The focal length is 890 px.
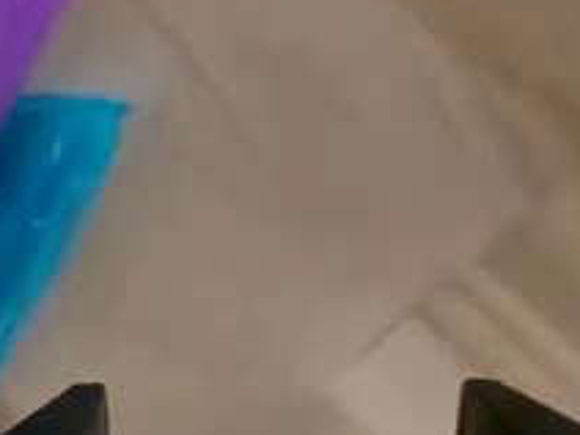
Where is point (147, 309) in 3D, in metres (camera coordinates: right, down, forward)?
(-0.020, 0.013, 0.124)

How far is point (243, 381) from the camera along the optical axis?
0.128 meters

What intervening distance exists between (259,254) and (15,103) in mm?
38

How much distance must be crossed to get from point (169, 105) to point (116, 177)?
0.47 inches

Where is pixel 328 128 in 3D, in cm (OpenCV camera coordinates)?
(0.5, -1.1, 11.6)

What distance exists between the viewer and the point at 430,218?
0.120 meters

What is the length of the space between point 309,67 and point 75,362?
5.4cm

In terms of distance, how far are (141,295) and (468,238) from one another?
0.045 meters

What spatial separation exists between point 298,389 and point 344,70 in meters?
0.046

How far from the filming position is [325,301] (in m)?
0.124

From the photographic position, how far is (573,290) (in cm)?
12.4

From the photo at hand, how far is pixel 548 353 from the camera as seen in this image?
12.8cm

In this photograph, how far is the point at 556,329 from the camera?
126 millimetres

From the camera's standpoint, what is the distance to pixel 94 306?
0.404 feet

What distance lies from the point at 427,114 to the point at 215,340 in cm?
4.2

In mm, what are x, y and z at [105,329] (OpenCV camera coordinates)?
(-26, 16, 125)

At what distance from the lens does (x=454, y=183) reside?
0.389ft

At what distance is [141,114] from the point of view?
0.114 metres
